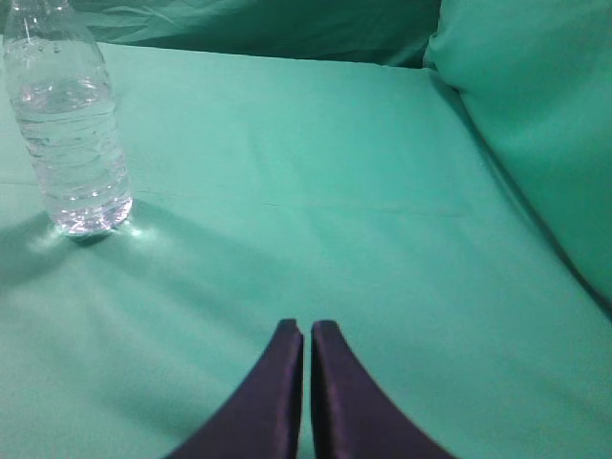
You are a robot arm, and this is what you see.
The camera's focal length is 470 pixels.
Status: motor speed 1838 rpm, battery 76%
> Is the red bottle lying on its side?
The bottle isn't red or lying down; it is clear and standing upright.
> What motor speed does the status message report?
The reported motor speed is 1838 rpm.
> I'd like the distance from the camera to the point at 475,427. Use cm. Just the number.
24.3
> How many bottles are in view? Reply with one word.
One
> Determine the distance from the point at 35,200 to the spot located at 535,124. Use cm. Just the number.
39.9
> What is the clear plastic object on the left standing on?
It is standing on a flat surface covered in green material.
